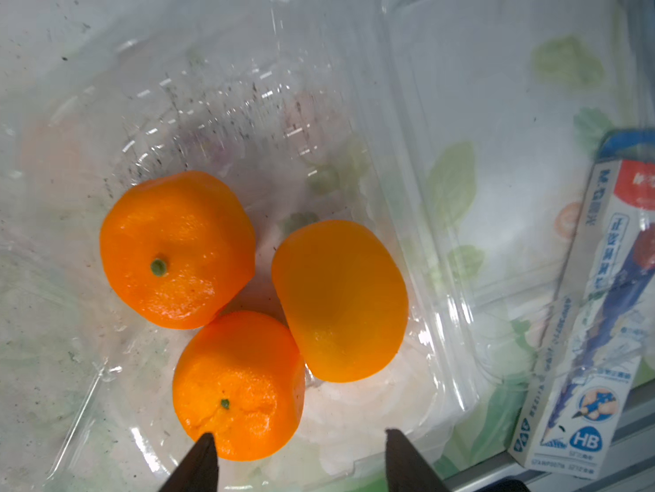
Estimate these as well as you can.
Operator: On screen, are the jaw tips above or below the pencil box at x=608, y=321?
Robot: In the 2D image, the jaw tips are below the pencil box at x=608, y=321.
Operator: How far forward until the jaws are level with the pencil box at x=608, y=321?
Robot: The pencil box at x=608, y=321: 83 millimetres.
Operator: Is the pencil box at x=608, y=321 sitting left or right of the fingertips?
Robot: The answer is right.
